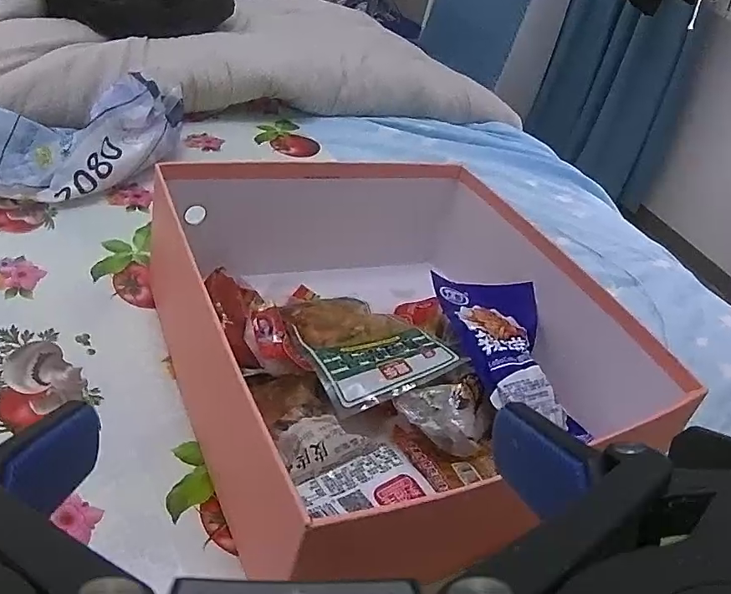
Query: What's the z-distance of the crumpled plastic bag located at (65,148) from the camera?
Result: approx. 603 millimetres
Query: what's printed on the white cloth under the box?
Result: It has a print of tomatoes, mushrooms, green leaves and pink flowers.
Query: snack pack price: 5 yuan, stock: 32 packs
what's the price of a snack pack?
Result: 5 yuan
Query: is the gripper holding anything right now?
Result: No, the jaws are open with nothing held between them.
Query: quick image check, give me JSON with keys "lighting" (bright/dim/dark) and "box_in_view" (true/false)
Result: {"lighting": "bright", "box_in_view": true}
